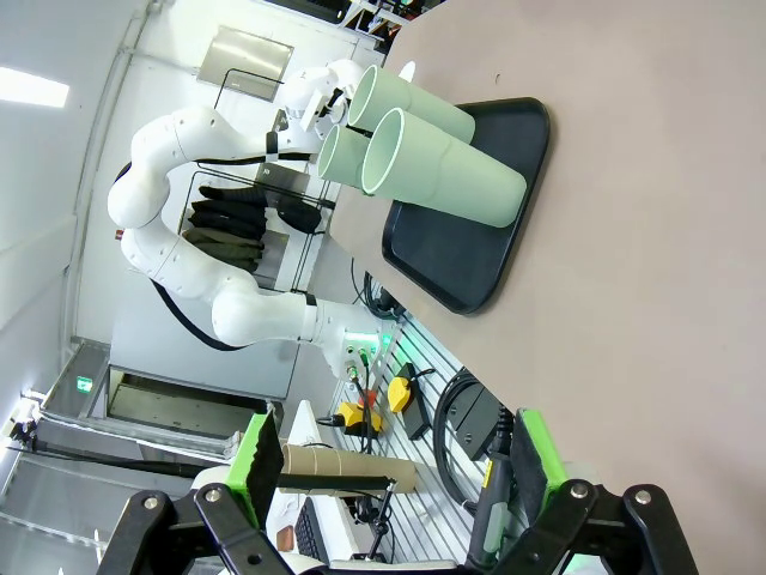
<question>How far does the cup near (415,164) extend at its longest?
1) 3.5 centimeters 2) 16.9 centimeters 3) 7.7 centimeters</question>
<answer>2</answer>
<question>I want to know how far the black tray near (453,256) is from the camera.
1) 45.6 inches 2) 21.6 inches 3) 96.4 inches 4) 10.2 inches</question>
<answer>2</answer>
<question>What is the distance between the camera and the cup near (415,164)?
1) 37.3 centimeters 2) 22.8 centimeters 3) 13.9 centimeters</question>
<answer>1</answer>
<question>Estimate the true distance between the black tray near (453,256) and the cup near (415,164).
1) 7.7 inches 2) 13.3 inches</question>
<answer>1</answer>
